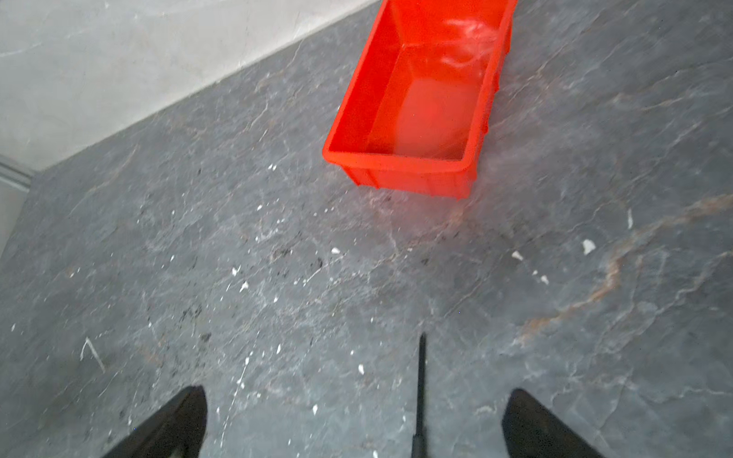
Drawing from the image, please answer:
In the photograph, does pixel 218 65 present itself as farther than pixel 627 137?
Yes

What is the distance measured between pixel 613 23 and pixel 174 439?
0.424 meters

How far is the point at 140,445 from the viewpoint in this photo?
0.068 meters

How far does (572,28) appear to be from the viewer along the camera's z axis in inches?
12.05

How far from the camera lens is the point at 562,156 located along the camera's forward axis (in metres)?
0.262

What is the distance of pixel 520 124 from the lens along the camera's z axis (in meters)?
0.286

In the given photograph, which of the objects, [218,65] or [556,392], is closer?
[556,392]

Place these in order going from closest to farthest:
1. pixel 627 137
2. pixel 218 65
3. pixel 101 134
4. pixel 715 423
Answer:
pixel 715 423 < pixel 627 137 < pixel 218 65 < pixel 101 134

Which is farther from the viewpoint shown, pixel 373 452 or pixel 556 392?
pixel 373 452

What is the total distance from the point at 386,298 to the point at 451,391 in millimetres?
82

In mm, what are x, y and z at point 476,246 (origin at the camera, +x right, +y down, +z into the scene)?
(91, 13, 258)

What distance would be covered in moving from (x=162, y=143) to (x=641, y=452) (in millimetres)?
641

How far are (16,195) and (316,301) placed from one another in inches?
31.36

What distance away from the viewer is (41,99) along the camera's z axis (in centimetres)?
52.9

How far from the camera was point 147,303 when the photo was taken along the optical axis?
14.55 inches

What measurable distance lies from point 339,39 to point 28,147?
2.291ft

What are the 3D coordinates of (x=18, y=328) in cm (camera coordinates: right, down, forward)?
(-52.3, 13.9, 44.6)

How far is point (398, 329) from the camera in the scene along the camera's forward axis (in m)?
0.256

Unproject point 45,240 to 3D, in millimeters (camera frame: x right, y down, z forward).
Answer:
(-555, 18, 513)

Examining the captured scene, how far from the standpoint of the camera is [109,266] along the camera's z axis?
424mm

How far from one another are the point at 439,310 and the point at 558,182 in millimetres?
138

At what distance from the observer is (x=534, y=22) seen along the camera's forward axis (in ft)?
1.064

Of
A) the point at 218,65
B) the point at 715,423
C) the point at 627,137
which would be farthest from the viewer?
the point at 218,65
